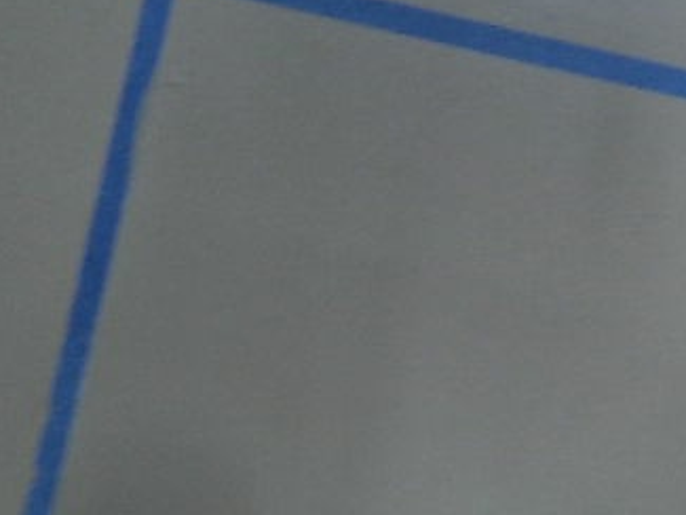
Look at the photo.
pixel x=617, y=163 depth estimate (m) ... 0.344
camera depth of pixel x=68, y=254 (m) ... 0.355
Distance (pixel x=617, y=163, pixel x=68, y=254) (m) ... 0.196
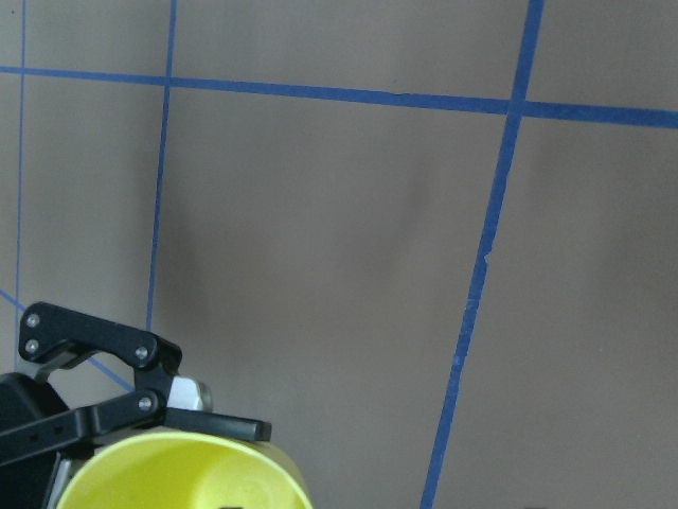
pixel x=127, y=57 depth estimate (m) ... 0.607
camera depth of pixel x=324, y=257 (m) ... 0.442
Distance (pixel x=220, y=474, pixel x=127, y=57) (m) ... 0.557
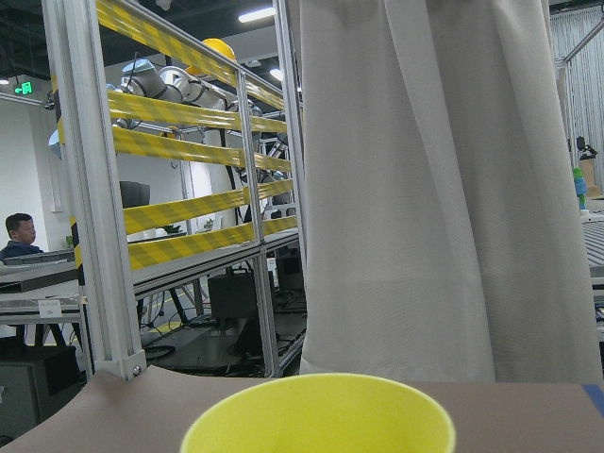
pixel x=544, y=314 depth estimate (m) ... 0.804
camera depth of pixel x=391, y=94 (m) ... 0.886
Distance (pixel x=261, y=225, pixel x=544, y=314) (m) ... 1.507
